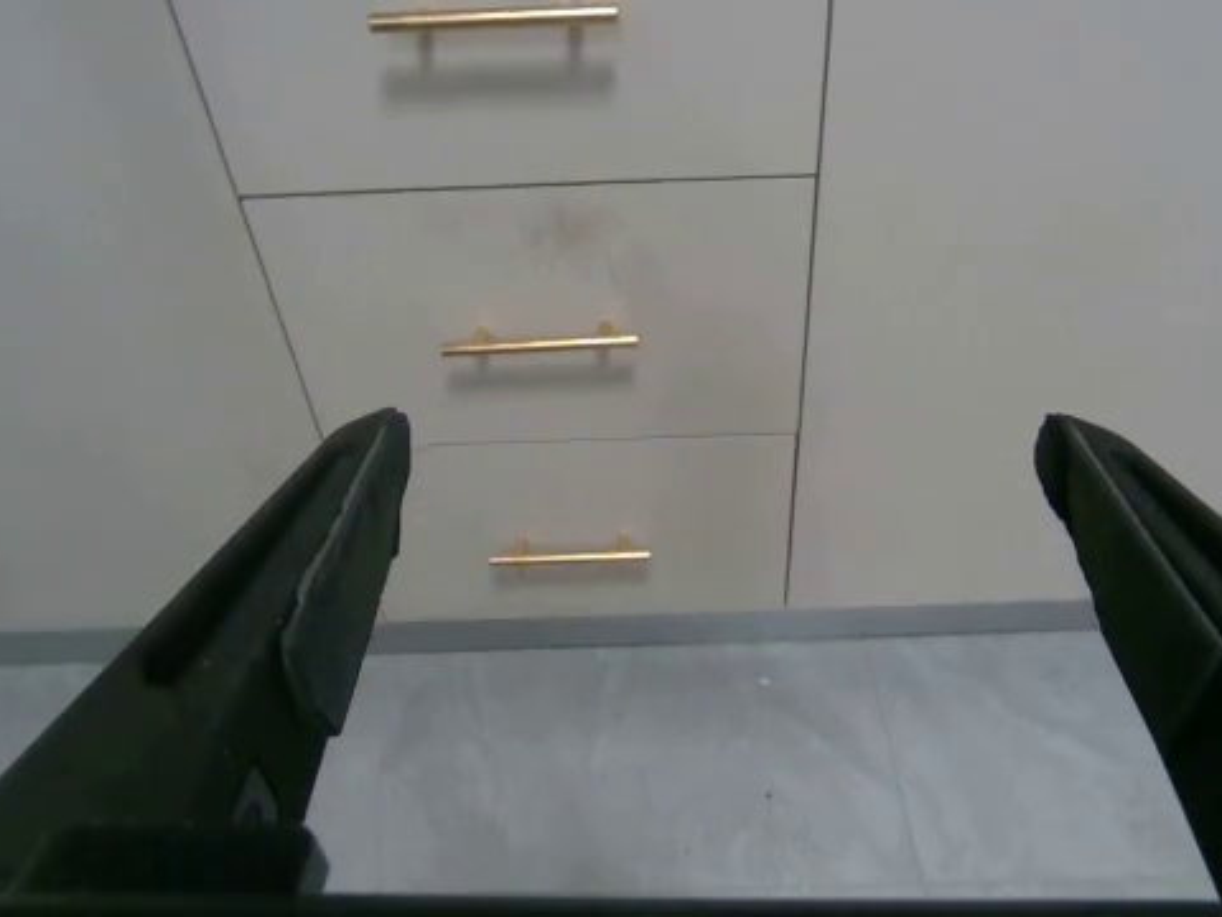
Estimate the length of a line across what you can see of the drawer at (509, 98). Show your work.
Real size ≈ 41.3 cm
Edge pixels: (207, 98), (818, 98)
Apparent size = 818 - 207 = 611 px
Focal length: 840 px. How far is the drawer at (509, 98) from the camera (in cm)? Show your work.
Distance from the camera = focal length × real size / apparent size = 840 × 41.3 / 611 = 56.8 cm
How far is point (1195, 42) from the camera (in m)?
0.58
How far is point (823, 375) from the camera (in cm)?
73.8
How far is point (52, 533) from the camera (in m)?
0.83
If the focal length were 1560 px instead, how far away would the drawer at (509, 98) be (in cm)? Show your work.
Distance from the camera = focal length × real size / apparent size = 1560 × 41.3 / 611 = 105.4 cm
